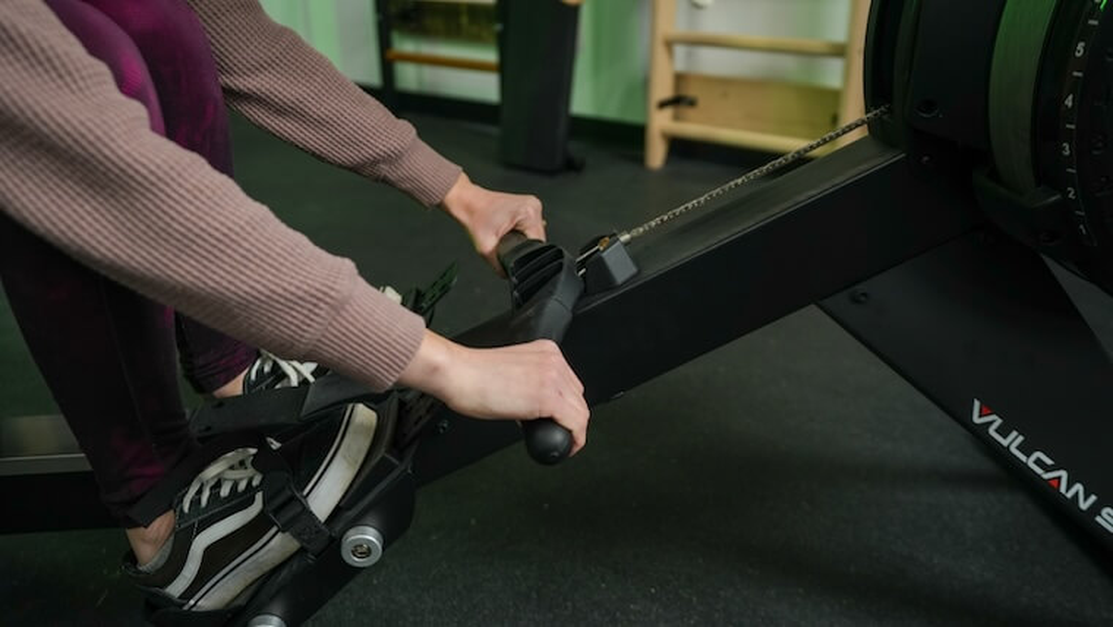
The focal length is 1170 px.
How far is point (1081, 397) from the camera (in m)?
1.081
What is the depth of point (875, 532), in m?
1.379
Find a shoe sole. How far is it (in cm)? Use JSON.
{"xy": [317, 503], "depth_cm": 101.6}
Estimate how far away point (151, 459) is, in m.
1.007
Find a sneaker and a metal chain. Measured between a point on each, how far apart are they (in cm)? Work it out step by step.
Sneaker: pixel (242, 516), depth ≈ 103.0 cm
Metal chain: pixel (753, 175), depth ≈ 108.1 cm
Gap in the image plane ≈ 55.2 cm
Depth gap = 108.1 - 103.0 = 5.1 cm
Total distance = √(gap in the image plane² + depth gap²) = √(55.2² + 5.1²) = 55.4 cm
